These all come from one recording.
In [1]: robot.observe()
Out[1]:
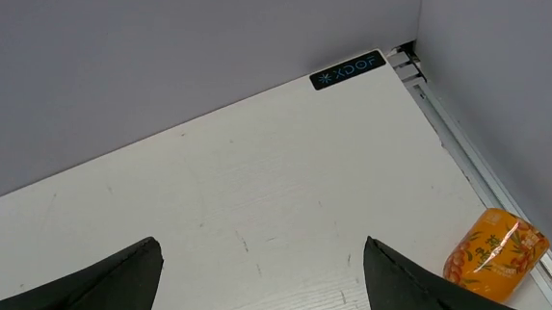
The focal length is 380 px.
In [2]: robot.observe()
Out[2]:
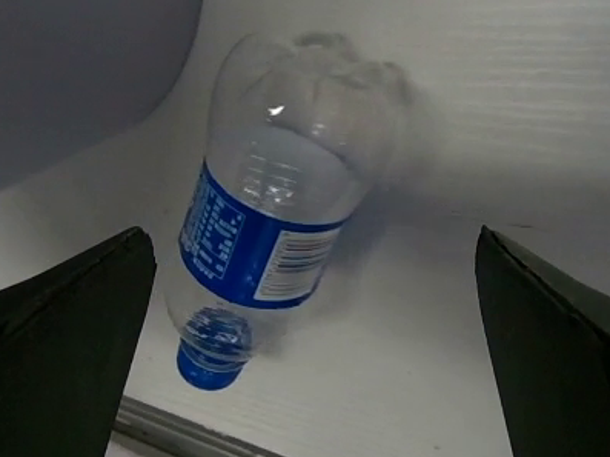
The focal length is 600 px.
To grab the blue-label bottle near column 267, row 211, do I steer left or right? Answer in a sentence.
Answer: I'm going with left.
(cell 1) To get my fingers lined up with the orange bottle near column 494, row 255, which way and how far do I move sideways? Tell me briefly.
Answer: Something like 8.0 in right.
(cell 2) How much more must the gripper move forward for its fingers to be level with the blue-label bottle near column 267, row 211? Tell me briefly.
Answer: 1.1 in ahead.
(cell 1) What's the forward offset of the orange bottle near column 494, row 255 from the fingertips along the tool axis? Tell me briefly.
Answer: The orange bottle near column 494, row 255: 3.9 in.
